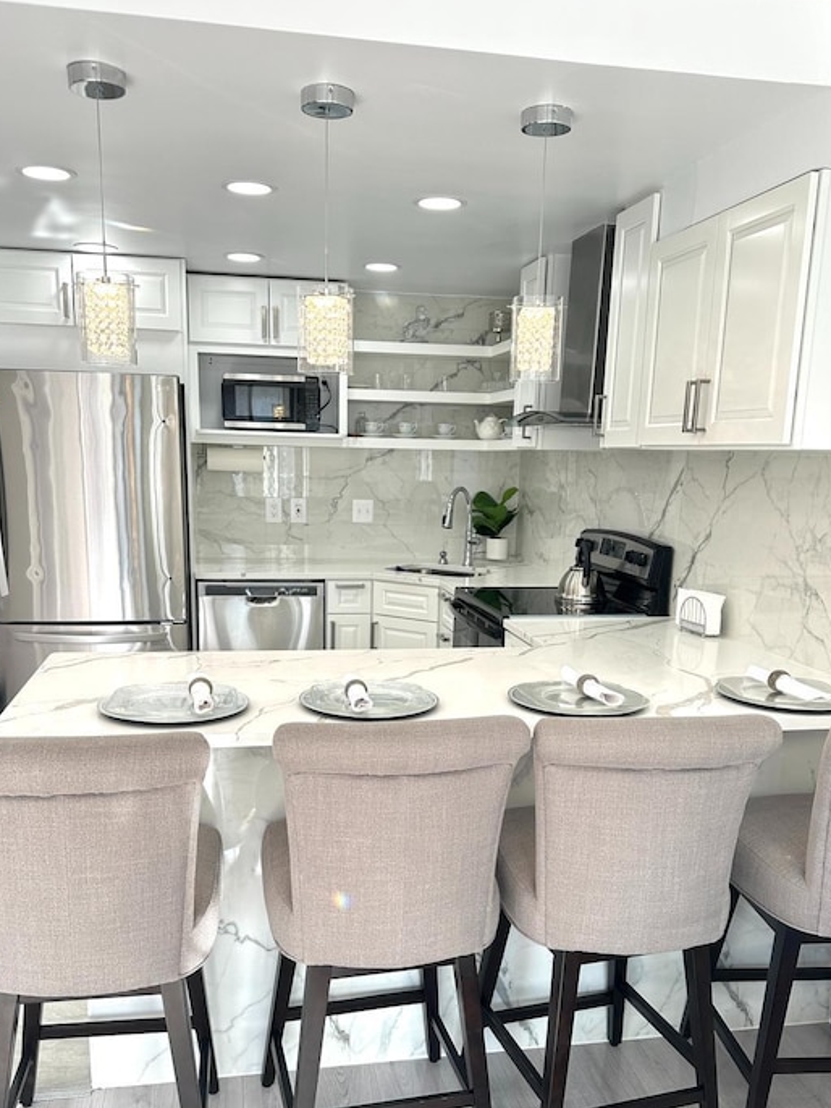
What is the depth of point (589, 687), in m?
2.211
